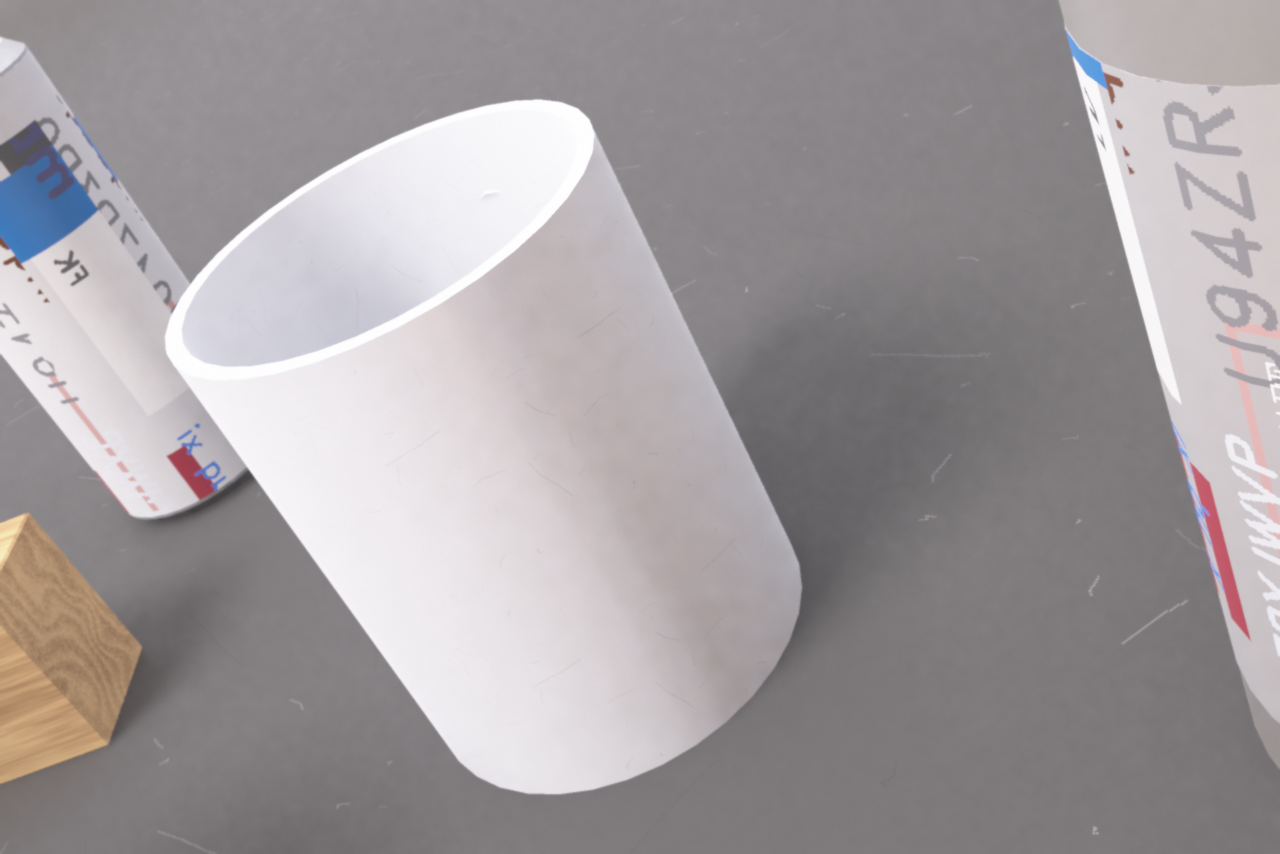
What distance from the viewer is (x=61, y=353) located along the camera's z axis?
0.394 m

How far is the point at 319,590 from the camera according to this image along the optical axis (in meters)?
0.370

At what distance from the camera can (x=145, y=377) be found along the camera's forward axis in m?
0.404

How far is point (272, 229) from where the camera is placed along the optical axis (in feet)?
0.933

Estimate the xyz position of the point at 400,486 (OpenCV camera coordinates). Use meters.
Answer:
(-0.038, 0.010, 0.236)

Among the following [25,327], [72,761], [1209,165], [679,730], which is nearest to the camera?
[1209,165]

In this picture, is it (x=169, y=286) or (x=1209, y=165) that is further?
(x=169, y=286)

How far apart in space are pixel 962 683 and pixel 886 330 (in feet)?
0.390

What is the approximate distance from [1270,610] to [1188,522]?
7.9 centimetres

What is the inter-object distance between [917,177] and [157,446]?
0.225 m

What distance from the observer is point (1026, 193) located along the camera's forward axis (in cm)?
38.0

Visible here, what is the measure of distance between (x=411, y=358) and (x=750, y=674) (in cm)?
9.6

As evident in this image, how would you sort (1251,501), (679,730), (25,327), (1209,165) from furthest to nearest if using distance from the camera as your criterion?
(25,327), (679,730), (1251,501), (1209,165)

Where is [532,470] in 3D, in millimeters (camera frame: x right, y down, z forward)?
(-17, 7, 238)

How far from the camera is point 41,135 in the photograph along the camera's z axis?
37.7 centimetres

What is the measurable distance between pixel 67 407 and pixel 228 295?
0.505ft

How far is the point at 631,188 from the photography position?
484 mm

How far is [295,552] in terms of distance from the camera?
389 millimetres

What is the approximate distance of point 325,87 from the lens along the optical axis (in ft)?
2.385

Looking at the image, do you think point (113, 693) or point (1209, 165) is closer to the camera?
point (1209, 165)

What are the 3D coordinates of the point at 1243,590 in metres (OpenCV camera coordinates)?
(0.080, 0.022, 0.197)

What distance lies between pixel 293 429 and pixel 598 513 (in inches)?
2.04
